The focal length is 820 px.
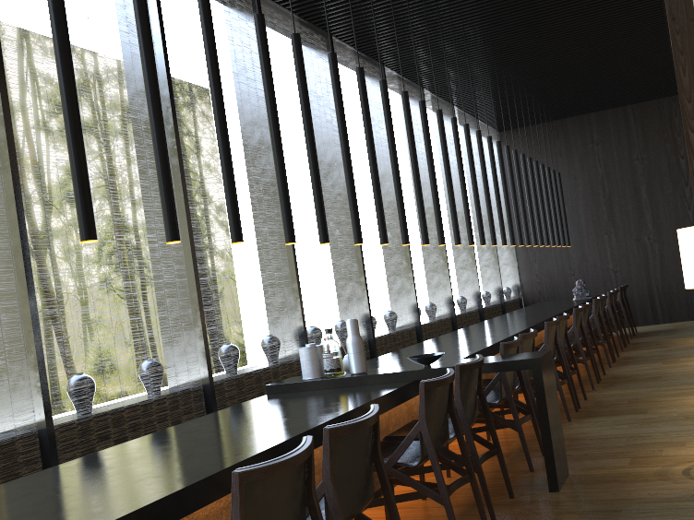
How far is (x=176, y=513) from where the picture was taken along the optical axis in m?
2.63

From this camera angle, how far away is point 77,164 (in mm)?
3006

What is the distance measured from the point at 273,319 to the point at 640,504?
3414 mm

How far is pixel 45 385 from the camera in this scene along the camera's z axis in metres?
4.26

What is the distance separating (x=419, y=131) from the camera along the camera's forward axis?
1125 cm

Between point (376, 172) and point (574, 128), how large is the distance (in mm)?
10022

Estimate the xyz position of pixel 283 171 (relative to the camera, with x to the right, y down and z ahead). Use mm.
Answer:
(-342, -482, 4465)

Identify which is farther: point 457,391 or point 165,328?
point 165,328

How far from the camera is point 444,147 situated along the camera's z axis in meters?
7.51

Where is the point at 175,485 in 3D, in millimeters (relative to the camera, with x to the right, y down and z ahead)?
(-575, 759, 2744)

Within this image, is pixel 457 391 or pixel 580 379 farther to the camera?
pixel 580 379

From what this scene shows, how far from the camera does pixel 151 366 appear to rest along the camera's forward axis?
525cm

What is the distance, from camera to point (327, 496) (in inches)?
107

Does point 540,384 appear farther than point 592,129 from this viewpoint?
No

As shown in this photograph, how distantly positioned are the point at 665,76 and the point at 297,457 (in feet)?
38.9

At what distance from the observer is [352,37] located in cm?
861

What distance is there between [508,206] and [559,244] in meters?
3.42

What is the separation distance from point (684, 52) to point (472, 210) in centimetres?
1099

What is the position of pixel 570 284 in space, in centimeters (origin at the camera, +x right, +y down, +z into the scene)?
(411, 45, 1487)

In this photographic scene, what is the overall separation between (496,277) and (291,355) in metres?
7.61

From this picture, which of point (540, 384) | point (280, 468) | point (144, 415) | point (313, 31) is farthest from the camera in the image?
point (313, 31)

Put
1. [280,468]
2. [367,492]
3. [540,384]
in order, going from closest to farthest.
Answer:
[280,468], [367,492], [540,384]

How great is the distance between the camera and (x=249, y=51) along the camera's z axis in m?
7.14
